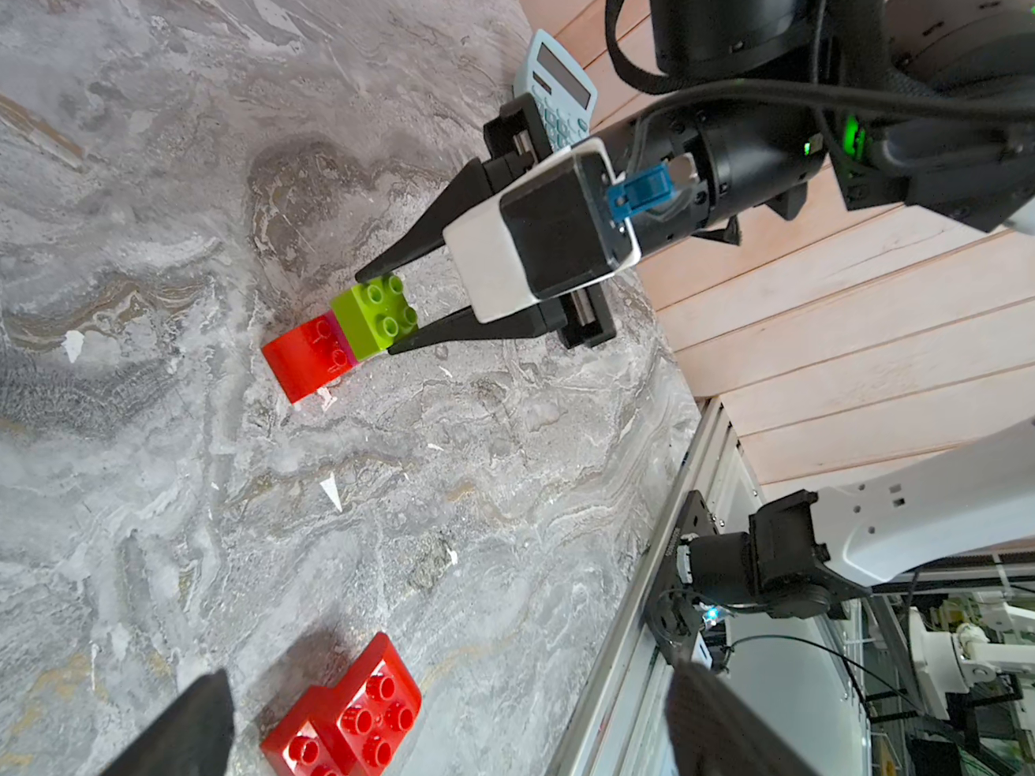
<question>To pick up the lime lego brick near (373, 310), how wide is it across? No need to be exact.</question>
<answer>3 cm</answer>
<question>From the camera, how far is the lime lego brick near (373, 310)? No need to be exact.</question>
<answer>26 cm</answer>
